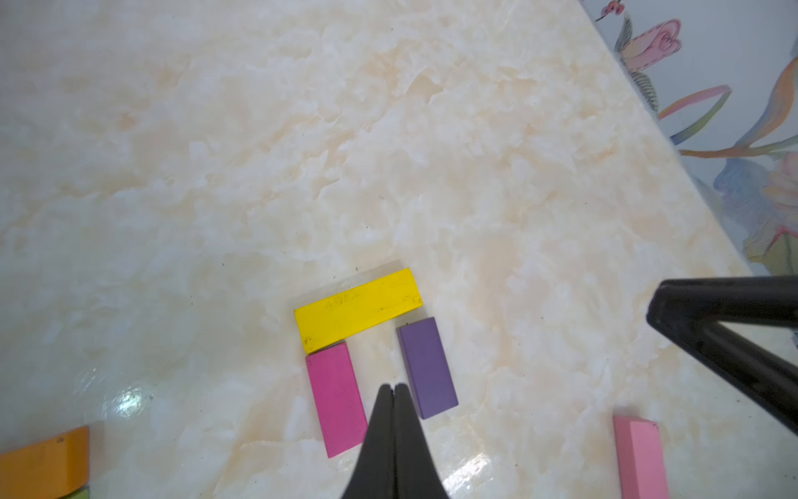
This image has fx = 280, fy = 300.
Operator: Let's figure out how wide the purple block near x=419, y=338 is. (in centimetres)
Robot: 3.0 centimetres.
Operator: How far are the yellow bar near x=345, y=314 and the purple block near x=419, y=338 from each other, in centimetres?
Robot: 5.7 centimetres.
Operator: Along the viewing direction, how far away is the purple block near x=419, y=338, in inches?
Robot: 8.1 inches.
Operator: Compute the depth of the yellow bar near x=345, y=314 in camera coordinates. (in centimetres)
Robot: 19.8 centimetres.
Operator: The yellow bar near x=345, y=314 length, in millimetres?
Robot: 88 millimetres.
